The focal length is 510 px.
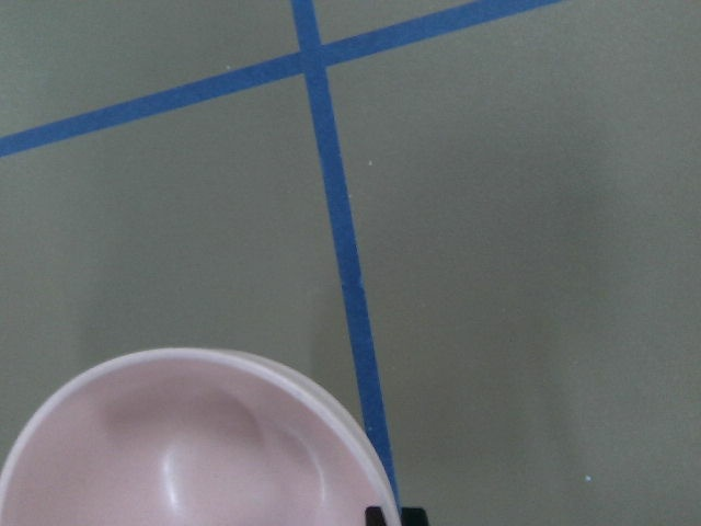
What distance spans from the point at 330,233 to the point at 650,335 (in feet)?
0.451

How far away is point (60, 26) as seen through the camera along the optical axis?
0.836ft

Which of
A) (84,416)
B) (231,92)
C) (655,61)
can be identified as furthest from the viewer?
(231,92)

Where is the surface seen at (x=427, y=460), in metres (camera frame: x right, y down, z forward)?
(0.033, 0.086, 0.218)

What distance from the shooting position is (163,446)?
190 millimetres

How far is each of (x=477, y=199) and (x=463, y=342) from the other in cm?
6.1

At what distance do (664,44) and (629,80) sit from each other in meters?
0.019

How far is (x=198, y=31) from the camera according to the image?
23.9 centimetres

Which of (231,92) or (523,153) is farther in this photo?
(231,92)

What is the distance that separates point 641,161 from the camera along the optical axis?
201mm

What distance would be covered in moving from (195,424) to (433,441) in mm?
99

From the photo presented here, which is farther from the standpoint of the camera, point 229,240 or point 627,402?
point 229,240

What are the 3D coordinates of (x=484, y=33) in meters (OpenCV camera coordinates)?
(0.056, -0.096, 0.213)

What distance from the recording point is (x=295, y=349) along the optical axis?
230mm

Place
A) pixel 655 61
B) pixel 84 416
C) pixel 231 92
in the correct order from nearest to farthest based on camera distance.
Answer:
pixel 84 416 < pixel 655 61 < pixel 231 92

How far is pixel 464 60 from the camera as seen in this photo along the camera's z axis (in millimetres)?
214

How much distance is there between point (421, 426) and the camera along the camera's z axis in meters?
0.219

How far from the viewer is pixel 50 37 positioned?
0.839 feet

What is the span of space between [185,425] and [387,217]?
0.117 m

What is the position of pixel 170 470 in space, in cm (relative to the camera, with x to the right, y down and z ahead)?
(-6.9, 8.0, 19.2)

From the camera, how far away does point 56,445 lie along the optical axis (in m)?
0.173

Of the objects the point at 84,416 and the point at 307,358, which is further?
the point at 307,358

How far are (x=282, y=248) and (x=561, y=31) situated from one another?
0.489 ft
